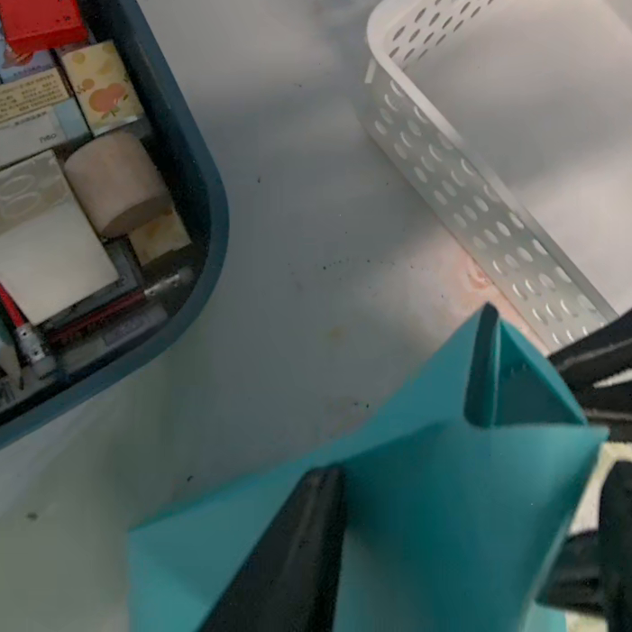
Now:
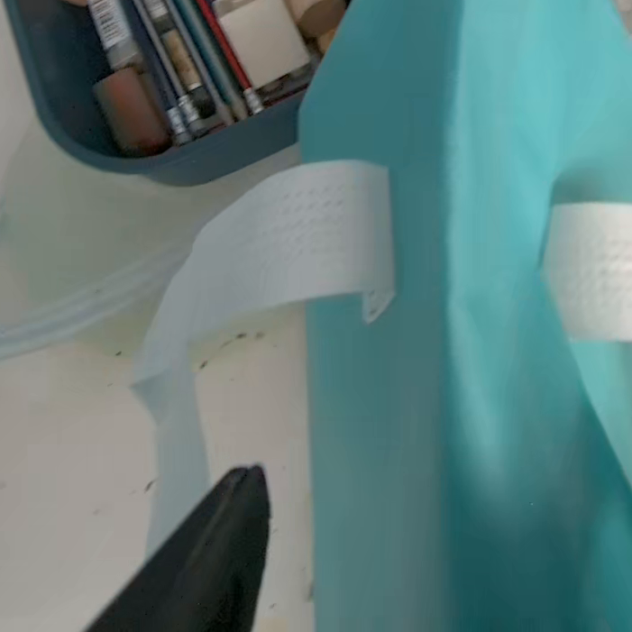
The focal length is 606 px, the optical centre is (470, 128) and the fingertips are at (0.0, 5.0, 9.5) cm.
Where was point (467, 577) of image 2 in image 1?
out of view
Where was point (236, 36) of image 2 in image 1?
[7, 261]
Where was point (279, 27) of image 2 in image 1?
[74, 244]
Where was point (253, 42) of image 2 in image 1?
[32, 268]
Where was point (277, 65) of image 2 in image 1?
[71, 291]
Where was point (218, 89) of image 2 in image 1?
out of view
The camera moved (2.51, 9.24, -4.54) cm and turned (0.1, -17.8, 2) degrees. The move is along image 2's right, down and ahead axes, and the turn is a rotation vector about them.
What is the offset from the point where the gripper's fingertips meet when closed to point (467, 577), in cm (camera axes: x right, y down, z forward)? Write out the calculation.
Match in image 1: out of view, so can't triangulate
Depth by eye ≈ 7.9 cm
Right of the camera ≈ 0.0 cm
Down from the camera ≈ 5.5 cm
Offset = (right, down, depth) − fingertips = (0.0, 5.5, 7.9) − (0.0, 5.0, 9.5) = (0.0, 0.5, -1.6) cm
Between the fingers? yes
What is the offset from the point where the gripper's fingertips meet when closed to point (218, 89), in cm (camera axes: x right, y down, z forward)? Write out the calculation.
Match in image 1: out of view, so can't triangulate
Depth by eye ≈ 31.6 cm
Right of the camera = (x − centre x) × depth / focal length = (218 − 470) × 31.6 / 606 = -13.1 cm
Down from the camera = (y − centre y) × depth / focal length = (89 − 128) × 31.6 / 606 = -2.0 cm
Offset = (right, down, depth) − fingertips = (-13.1, -2.0, 31.6) − (0.0, 5.0, 9.5) = (-13.1, -7.0, 22.1) cm
Between the fingers? no
